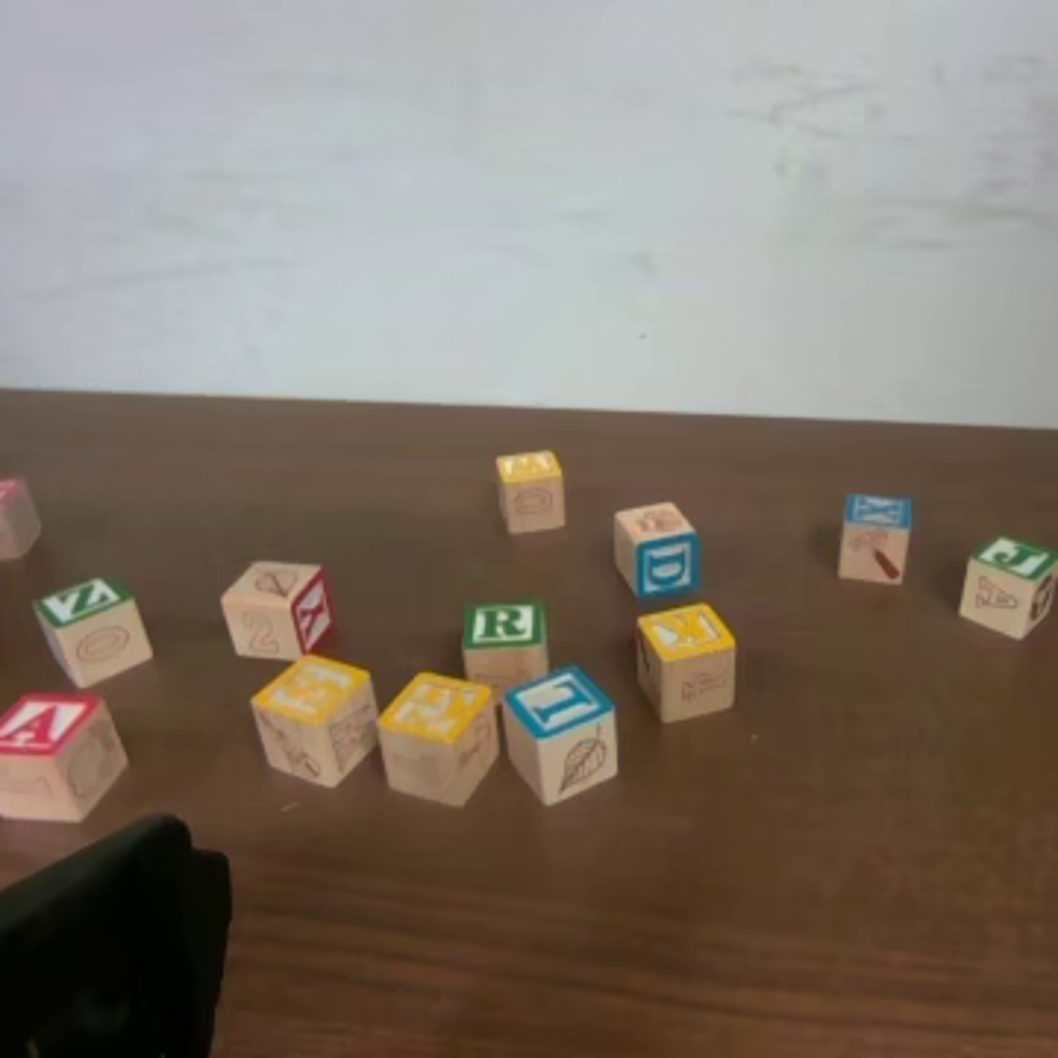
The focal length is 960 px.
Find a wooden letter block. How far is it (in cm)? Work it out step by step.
Position in the image: (312, 709)
Edges: (254, 698), (373, 738)
Size in pixels = √((373 − 254)² + (738 − 698)²) = 126 px
Real size ≈ 4.4 cm
Distance from the camera = focal length × real size ÷ size in pixels = 960 × 4.4 ÷ 126 = 33.5 cm
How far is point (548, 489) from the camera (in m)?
0.501
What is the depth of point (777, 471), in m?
0.573
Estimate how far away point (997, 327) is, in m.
0.604
